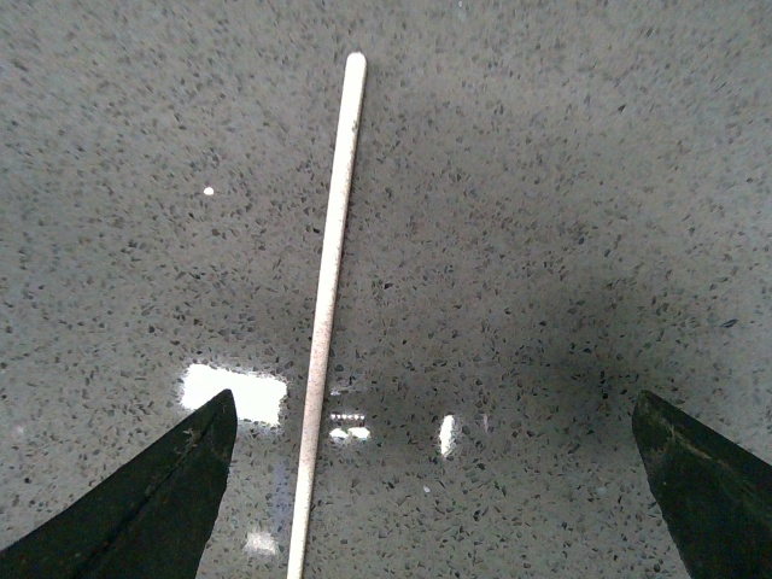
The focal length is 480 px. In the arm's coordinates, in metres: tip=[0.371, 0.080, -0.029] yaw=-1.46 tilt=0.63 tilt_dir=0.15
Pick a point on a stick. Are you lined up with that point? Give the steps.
Stick: at (355, 63)
Going straight down, the gripper lands at: (411, 377)
Offset right in the picture ≈ -0.022 m
Offset up in the picture ≈ 0.117 m
Picture right, in the arm's axes = (cos(yaw), sin(yaw)) = (cos(-1.46), sin(-1.46)) = (0.111, -0.994)
Picture up, in the arm's axes = (-sin(yaw), cos(yaw)) = (0.994, 0.111)
Move = offset right × picture right + offset up × picture up = -0.022 × (0.111, -0.994) + 0.117 × (0.994, 0.111) = (0.114, 0.035) m
Target = tip + move = (0.371, 0.080) + (0.114, 0.035) = (0.485, 0.115) m
Length of the move = √(0.114² + 0.035²) = 0.119 m
Lined up (within 0.02 m)? 0.119 ≥ 0.02, so no
